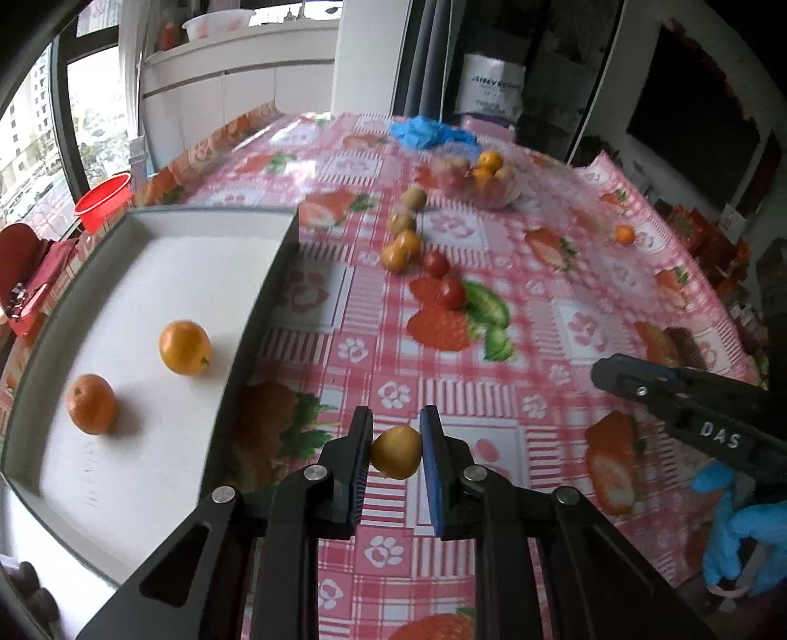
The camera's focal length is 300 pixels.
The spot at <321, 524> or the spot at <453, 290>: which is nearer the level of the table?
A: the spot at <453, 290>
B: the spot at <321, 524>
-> A
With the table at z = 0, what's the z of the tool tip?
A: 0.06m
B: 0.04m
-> B
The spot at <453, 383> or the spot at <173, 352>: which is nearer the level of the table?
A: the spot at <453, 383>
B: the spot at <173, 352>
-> A
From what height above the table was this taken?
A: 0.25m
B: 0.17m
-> B
